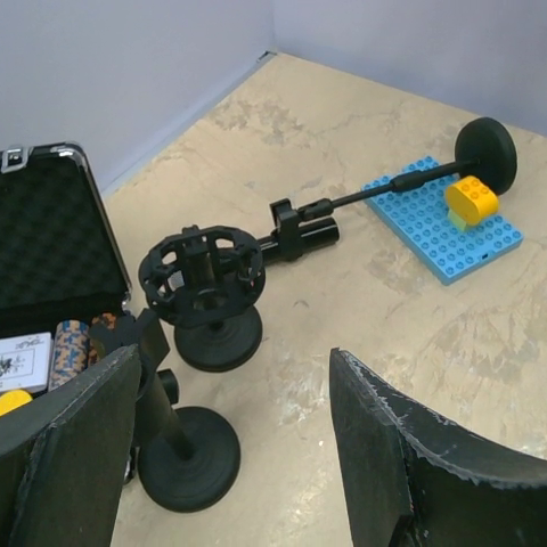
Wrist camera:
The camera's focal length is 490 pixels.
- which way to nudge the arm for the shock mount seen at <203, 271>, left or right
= left
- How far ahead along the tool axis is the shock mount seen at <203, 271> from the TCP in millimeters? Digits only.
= 214
